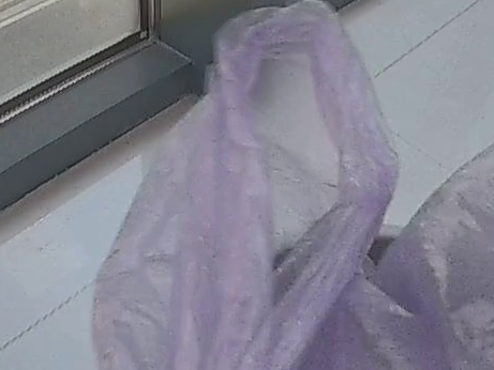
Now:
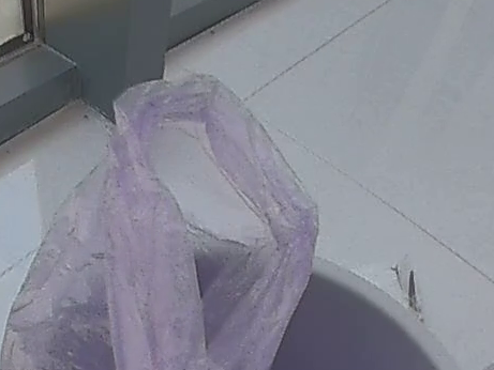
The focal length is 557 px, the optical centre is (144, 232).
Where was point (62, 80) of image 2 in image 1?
[178, 76]
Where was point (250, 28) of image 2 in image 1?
[351, 25]
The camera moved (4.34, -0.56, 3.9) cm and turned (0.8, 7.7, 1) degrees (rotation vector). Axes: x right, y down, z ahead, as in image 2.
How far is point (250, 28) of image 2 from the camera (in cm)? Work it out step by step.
In image 1: (351, 25)
Lens distortion: too large to triangulate
Depth by eye: about 77.9 cm
